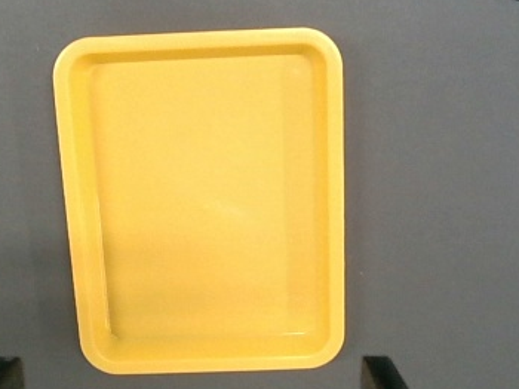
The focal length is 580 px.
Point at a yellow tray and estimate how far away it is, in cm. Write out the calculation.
Position in the image: (203, 138)
Opposite edges: (196, 34), (209, 370)
Span in the image = √((209 − 196)² + (370 − 34)²) = 336 px
True span ≈ 33.5 cm
Depth = focal length × true span / span in the image = 580 × 33.5 / 336 = 57.8 cm
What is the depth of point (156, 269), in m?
0.591
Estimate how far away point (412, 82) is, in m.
0.549
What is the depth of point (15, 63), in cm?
55.9
